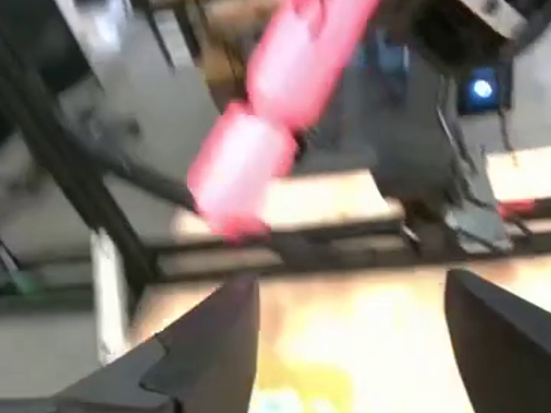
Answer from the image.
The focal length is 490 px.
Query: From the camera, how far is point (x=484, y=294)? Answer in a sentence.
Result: From where the picture was taken, point (x=484, y=294) is about 89 mm away.
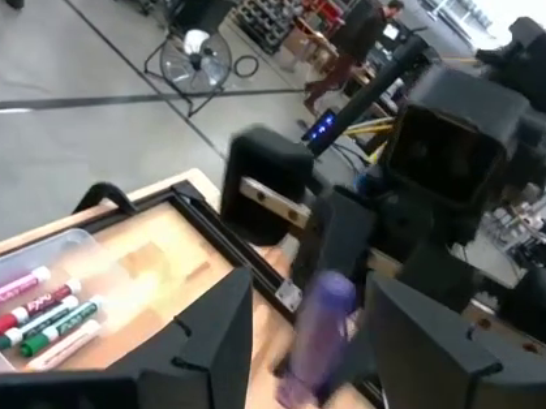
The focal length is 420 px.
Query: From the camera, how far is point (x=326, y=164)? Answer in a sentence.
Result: From where the picture was taken, point (x=326, y=164) is about 1178 mm away.
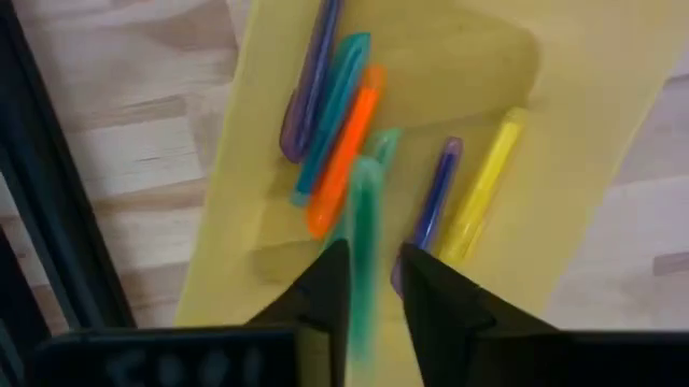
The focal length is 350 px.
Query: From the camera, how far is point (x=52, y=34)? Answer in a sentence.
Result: From where the picture was taken, point (x=52, y=34) is about 168 mm away.
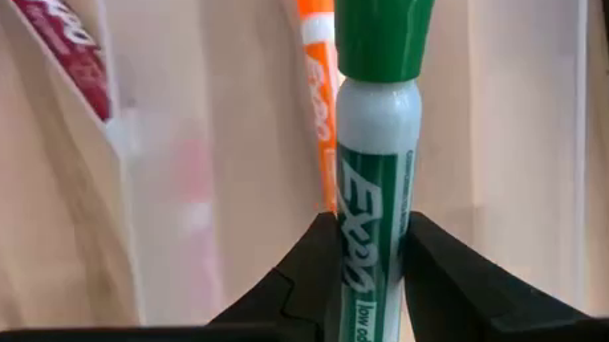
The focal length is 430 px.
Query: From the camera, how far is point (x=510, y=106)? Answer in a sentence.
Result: From where the picture was taken, point (x=510, y=106) is about 173 mm away.
